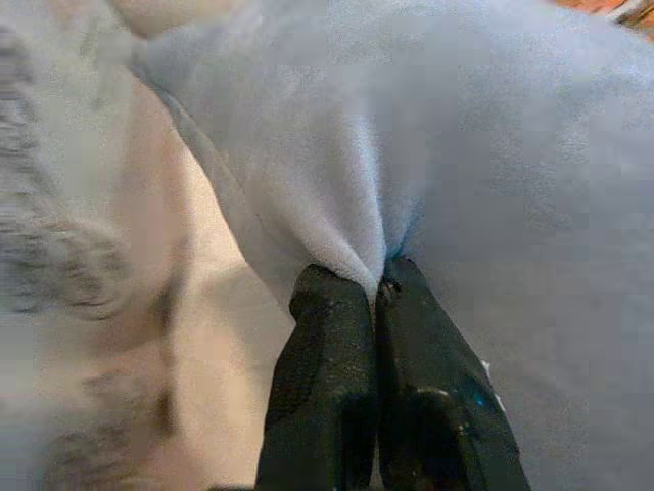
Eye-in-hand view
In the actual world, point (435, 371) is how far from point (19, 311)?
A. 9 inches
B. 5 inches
A
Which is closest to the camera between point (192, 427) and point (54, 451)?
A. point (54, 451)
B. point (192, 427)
A
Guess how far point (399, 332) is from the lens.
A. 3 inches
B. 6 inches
A
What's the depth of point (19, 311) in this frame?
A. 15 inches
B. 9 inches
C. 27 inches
B
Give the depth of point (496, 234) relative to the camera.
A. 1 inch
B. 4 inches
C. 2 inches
B
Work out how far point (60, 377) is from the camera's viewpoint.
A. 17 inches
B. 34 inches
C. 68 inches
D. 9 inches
D
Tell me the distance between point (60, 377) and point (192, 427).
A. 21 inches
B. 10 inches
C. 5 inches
C
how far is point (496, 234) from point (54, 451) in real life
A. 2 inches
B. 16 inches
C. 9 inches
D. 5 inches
C
